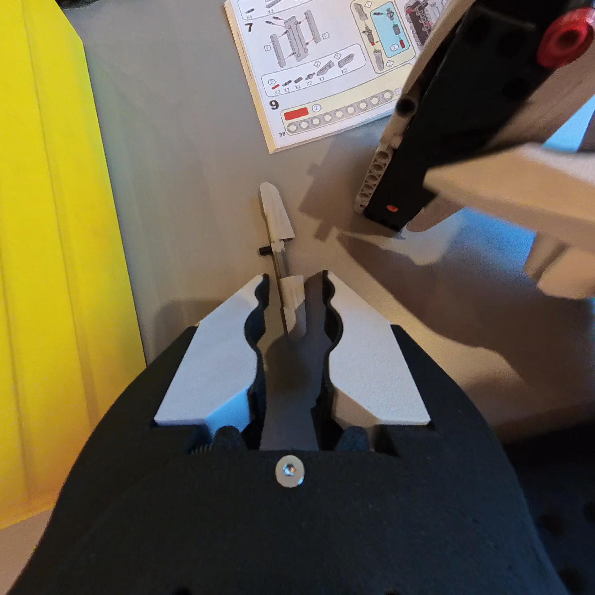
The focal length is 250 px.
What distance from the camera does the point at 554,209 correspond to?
2.70 inches

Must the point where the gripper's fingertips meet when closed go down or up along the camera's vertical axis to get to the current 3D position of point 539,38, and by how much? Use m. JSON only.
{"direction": "up", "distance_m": 0.043}

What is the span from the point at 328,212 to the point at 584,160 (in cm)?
11.2

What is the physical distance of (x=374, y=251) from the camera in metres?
0.16

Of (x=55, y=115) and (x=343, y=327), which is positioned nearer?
(x=343, y=327)

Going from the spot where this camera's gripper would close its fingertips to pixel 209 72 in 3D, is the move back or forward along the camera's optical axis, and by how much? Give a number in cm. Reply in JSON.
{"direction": "forward", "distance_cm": 2.5}

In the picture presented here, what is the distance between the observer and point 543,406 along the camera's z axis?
140 mm

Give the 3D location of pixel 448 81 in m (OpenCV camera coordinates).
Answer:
(0.042, -0.061, 0.070)

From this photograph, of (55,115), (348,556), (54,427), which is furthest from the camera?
(55,115)

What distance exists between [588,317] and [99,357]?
0.859 ft

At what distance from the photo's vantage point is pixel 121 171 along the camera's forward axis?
0.17 meters

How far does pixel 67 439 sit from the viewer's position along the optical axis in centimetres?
8.7

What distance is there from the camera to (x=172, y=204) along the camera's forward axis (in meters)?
0.17

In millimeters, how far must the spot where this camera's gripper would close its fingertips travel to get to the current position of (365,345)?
78

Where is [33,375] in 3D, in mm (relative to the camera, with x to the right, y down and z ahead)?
(-86, 25, 82)

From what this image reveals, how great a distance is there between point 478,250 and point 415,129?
101mm

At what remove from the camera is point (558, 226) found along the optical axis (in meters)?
0.07

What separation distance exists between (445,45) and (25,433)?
6.40 inches

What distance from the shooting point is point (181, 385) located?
0.07m

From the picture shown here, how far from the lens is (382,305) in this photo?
5.98 inches

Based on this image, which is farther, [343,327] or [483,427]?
[343,327]

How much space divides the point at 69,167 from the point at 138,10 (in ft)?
0.52

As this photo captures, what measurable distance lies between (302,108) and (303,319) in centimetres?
14.2

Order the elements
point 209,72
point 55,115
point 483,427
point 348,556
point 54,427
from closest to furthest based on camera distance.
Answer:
point 348,556 → point 483,427 → point 54,427 → point 55,115 → point 209,72

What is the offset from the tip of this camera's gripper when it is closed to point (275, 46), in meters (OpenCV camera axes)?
(-0.015, -0.162, 0.023)

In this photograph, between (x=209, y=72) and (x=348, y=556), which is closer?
(x=348, y=556)

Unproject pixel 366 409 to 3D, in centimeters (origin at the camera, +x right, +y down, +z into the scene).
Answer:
(1.8, 2.9, 6.5)
